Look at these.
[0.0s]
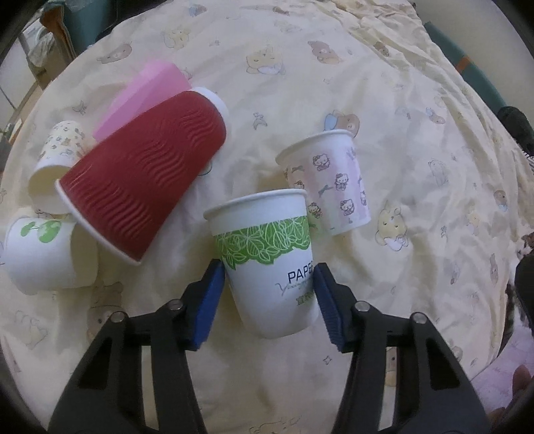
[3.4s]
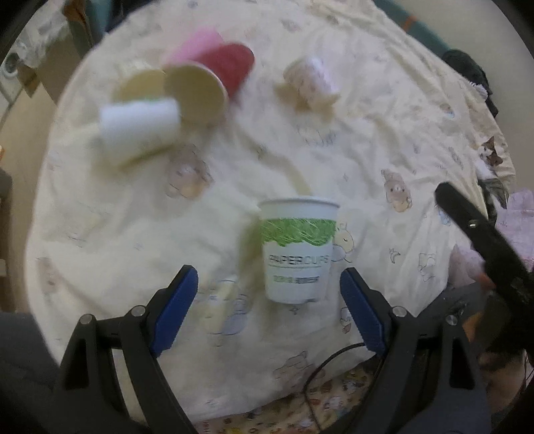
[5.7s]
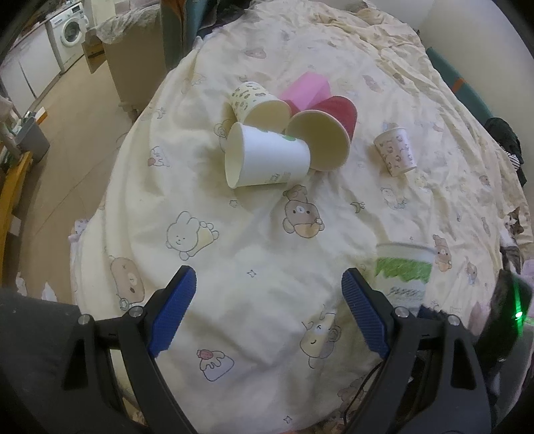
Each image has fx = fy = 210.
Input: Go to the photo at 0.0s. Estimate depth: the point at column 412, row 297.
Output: 17.4 centimetres.
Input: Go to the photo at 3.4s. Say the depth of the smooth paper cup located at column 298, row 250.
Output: Somewhere near 14.8 centimetres.
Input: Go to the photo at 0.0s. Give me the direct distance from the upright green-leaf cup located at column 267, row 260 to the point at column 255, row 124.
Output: Roughly 14.6 centimetres in a straight line.
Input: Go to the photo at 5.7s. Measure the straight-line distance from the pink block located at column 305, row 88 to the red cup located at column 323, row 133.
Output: Roughly 10.3 centimetres in a straight line.
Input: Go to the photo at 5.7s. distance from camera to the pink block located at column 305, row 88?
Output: I'd estimate 26.4 centimetres.
